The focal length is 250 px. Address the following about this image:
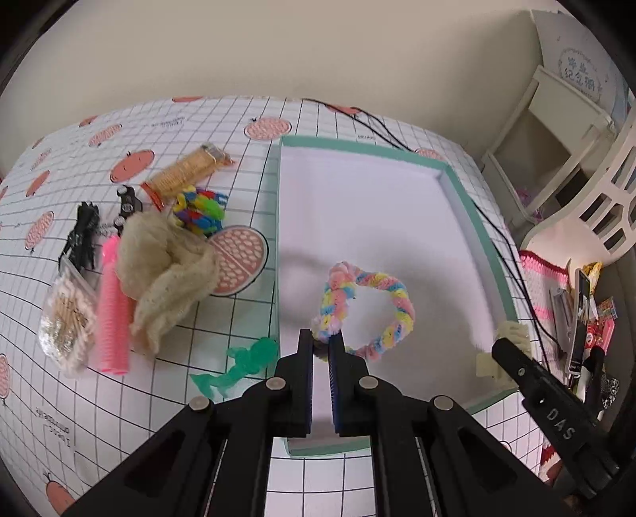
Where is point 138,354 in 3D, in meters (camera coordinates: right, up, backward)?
(-0.139, -0.063, -0.145)

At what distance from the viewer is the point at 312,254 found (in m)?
0.21

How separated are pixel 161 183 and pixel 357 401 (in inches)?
9.71

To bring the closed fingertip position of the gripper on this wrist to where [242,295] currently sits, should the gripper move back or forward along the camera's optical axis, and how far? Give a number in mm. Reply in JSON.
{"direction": "forward", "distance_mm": 53}

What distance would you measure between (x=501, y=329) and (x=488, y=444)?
0.475ft

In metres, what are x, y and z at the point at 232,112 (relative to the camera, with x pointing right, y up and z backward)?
(-0.133, 0.254, -0.308)

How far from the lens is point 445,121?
0.39 m

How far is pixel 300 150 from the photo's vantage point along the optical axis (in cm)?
25.7

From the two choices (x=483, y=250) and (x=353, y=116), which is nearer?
(x=483, y=250)

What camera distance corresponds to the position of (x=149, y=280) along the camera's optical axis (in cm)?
13.2

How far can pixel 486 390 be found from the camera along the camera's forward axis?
0.17 m

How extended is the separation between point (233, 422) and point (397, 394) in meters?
0.06

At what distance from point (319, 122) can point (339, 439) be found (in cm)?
38.9

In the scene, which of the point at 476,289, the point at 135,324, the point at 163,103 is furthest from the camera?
the point at 163,103

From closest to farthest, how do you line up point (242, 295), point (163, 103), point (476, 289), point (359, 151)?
point (242, 295)
point (476, 289)
point (359, 151)
point (163, 103)

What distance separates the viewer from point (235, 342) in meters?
0.17

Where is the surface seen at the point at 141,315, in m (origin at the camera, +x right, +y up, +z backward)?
(-0.109, -0.026, -0.123)

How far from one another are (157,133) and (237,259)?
0.914ft

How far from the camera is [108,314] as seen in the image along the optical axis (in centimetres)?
12.0

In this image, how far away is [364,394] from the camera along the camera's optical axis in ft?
0.24

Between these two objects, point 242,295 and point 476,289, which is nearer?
point 242,295

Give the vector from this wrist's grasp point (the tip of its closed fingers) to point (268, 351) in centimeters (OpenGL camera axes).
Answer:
(-2.8, -1.1, -0.4)

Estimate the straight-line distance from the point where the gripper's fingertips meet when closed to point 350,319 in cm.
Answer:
6.3

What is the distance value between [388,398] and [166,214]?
0.24 meters

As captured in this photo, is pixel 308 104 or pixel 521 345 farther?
pixel 308 104

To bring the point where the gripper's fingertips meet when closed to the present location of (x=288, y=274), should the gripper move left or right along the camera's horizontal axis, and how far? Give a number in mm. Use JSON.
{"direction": "left", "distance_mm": 22}

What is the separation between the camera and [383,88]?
0.36 meters
